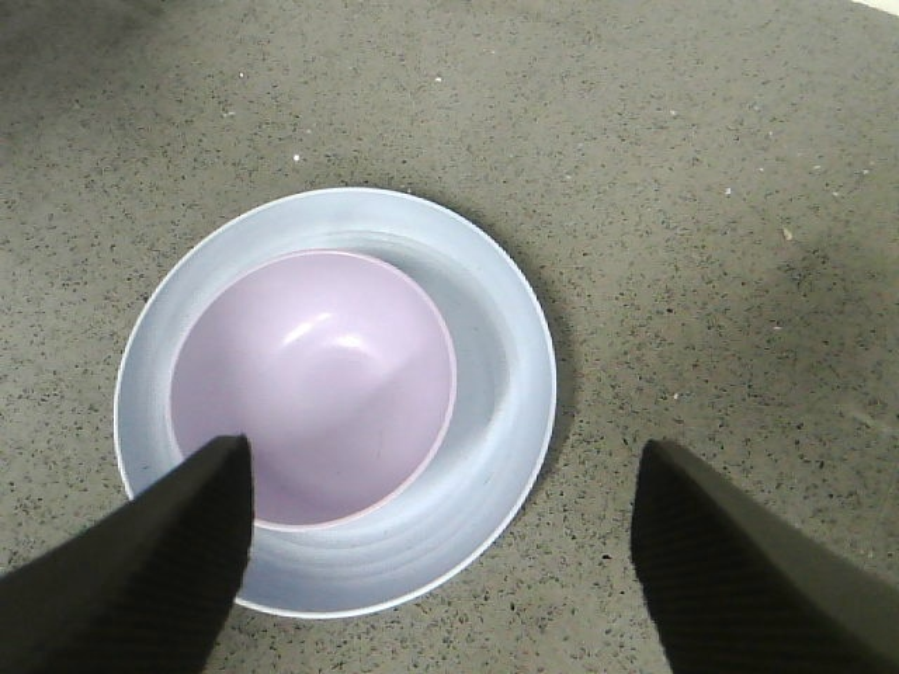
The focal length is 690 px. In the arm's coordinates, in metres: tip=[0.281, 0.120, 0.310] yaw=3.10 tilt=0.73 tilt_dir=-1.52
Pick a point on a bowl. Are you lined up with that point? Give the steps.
Bowl: pixel (319, 357)
Spot straight below the gripper: (477, 541)
Offset right in the image ~ -0.086 m
Offset up in the image ~ 0.095 m
Image right, in the arm's axes = (cos(yaw), sin(yaw)) = (cos(3.10), sin(3.10)) = (-0.999, 0.042)
Image up, in the arm's axes = (-sin(yaw), cos(yaw)) = (-0.042, -0.999)
Move = offset right * image right + offset up * image up = -0.086 * (-0.999, 0.042) + 0.095 * (-0.042, -0.999) = (0.082, -0.099) m
Target = tip + move = (0.281, 0.120) + (0.082, -0.099) = (0.363, 0.021) m
Distance to move = sqrt(0.082**2 + (-0.099)**2) = 0.129 m
Lined up (within 0.02 m)? 0.129 >= 0.02, so no
